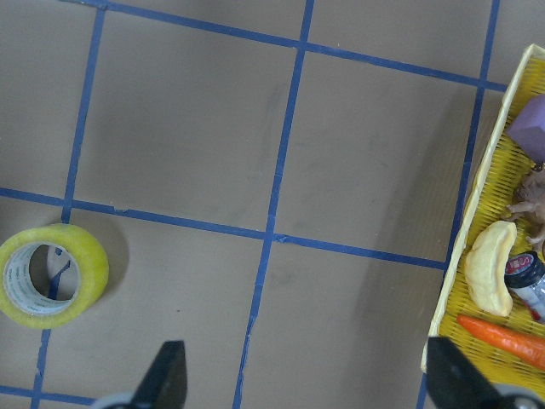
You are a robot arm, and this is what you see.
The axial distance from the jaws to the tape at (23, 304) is 26.8 centimeters.
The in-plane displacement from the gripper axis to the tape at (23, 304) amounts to 29.4 centimeters left and 8.1 centimeters down.
